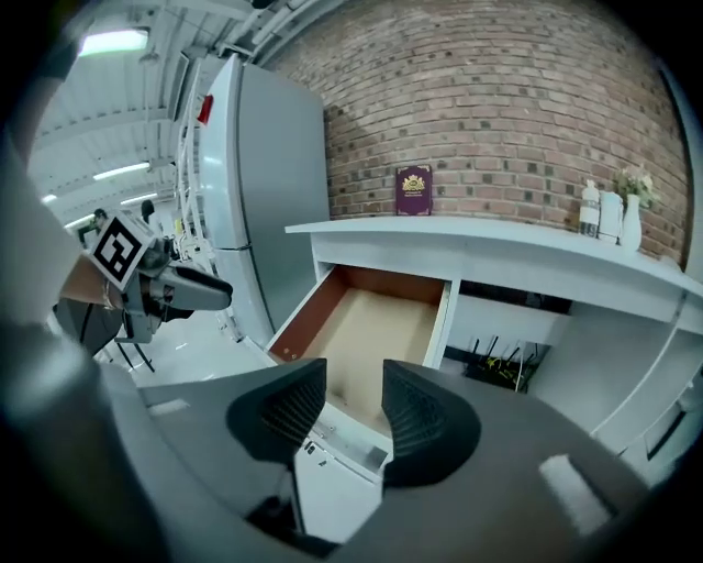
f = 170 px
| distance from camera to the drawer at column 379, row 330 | 36.4 cm |
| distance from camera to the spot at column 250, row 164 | 49.1 cm |
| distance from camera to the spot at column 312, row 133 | 68.3 cm |
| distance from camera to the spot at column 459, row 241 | 20.9 cm |
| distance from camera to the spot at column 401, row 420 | 7.5 cm |
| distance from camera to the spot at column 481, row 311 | 55.7 cm |
